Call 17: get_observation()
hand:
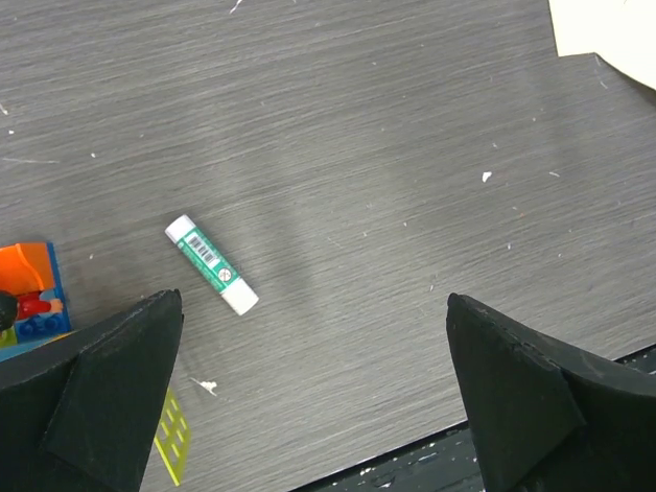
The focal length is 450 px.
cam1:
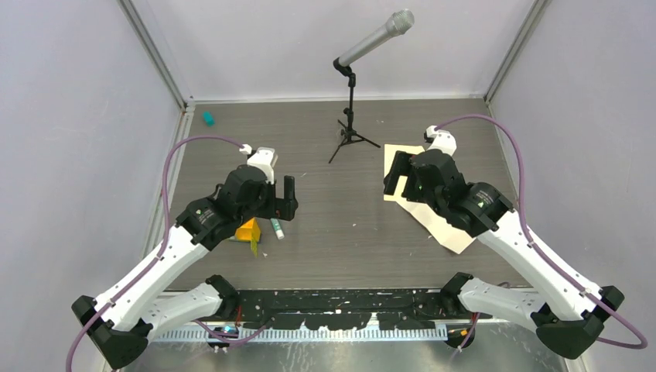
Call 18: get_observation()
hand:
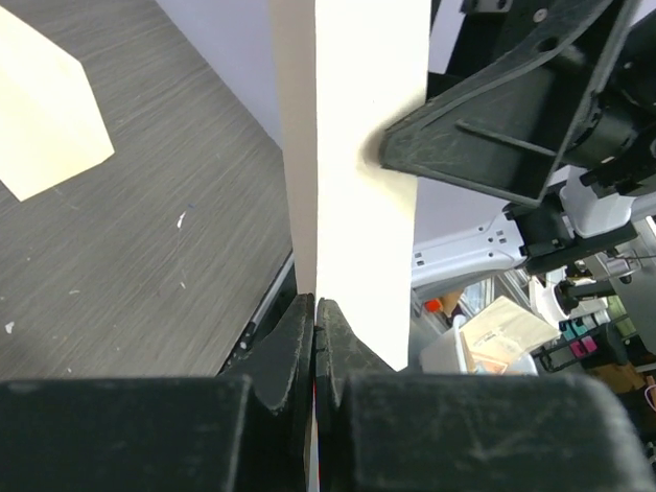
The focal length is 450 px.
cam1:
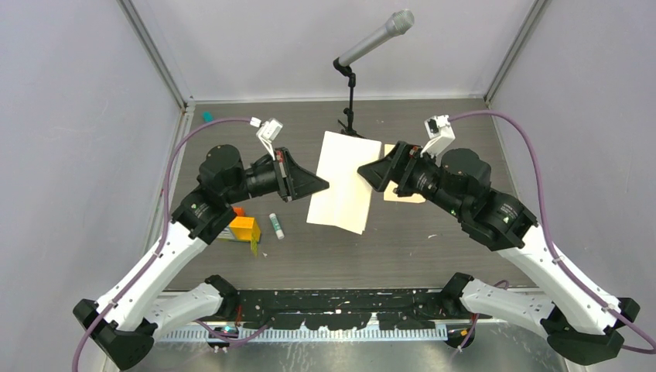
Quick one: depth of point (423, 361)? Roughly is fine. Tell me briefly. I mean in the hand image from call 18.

The range from the camera to point (423, 361) is 84 centimetres.

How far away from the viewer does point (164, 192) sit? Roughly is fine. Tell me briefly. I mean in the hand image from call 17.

The depth at point (164, 192) is 33 centimetres.

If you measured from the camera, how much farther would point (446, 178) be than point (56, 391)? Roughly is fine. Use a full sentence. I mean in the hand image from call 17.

Point (446, 178) is more remote from the camera than point (56, 391) by 30 centimetres.

